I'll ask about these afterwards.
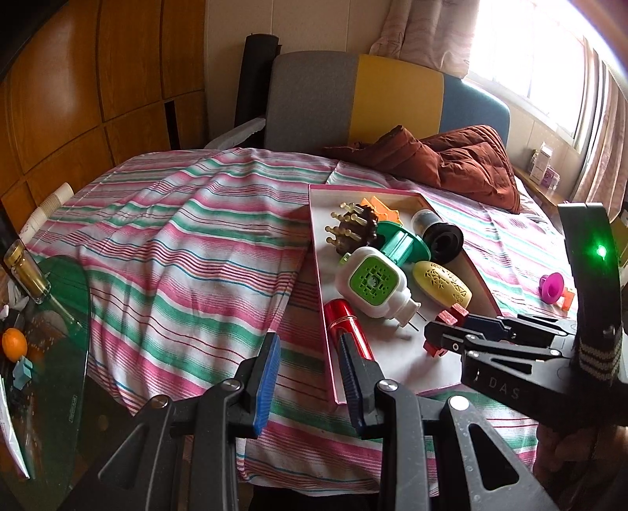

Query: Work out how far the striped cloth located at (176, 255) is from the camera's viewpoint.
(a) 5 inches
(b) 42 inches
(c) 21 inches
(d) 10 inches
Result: (d)
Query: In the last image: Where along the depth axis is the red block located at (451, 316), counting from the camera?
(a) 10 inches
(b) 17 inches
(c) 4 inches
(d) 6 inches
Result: (d)
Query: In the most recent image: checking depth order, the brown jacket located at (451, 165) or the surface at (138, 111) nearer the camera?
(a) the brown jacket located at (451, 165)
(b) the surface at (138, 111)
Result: (a)
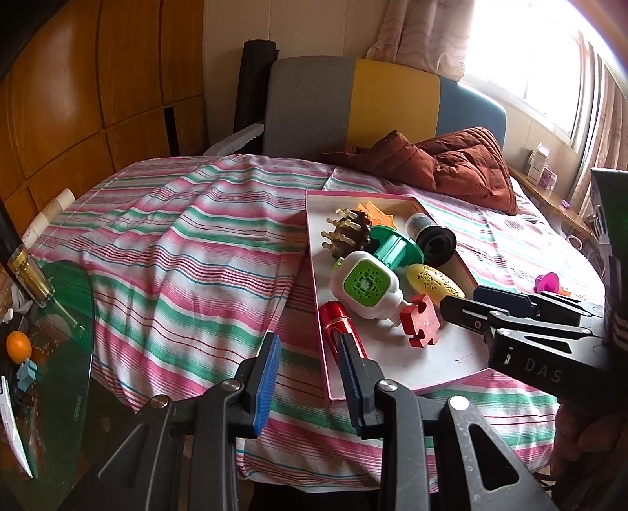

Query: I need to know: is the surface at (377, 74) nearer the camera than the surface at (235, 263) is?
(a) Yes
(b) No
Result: (b)
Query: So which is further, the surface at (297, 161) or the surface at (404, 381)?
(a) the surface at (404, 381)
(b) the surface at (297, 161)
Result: (b)
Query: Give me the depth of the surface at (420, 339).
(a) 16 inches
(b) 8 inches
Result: (b)
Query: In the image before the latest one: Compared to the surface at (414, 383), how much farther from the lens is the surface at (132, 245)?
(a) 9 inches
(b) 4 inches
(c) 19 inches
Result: (b)
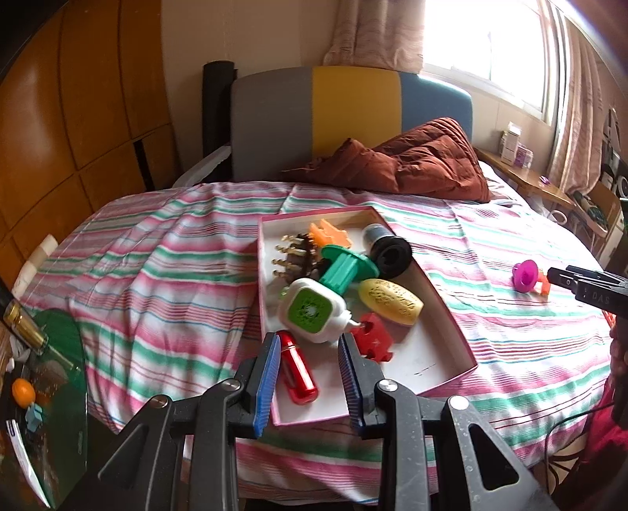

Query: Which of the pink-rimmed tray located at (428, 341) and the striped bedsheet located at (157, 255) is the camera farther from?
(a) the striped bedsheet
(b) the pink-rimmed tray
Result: (a)
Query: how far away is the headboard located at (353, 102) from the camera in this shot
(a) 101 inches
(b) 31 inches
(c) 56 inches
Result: (b)
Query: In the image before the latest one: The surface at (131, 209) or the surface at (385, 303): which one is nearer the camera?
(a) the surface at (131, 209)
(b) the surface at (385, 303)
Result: (b)
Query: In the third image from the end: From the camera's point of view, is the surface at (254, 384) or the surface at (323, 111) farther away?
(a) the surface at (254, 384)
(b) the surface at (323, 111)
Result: (b)
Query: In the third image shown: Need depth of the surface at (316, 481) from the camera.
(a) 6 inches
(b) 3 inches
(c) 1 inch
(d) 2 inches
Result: (a)
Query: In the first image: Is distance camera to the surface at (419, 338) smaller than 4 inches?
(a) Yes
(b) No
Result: (b)
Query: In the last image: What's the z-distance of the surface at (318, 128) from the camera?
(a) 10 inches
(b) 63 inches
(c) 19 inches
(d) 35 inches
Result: (d)
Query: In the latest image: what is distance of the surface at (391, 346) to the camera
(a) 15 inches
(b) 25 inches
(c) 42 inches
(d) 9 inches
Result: (d)
